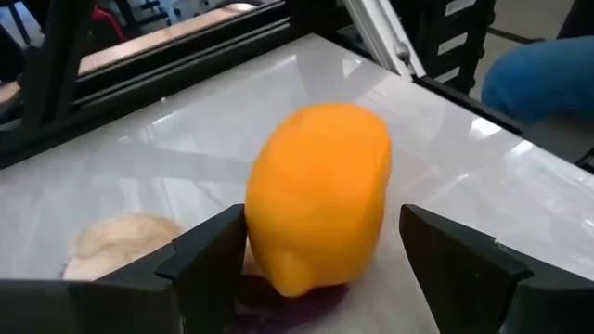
**The bulb at column 116, row 243: lateral and vertical shift needed to align the TCP? (Unit: inches) Round it.**
3 in left; 0 in down

**Looking at this photo, what's the depth of the bulb at column 116, row 243? (Unit: inches) Round it.**
4 in

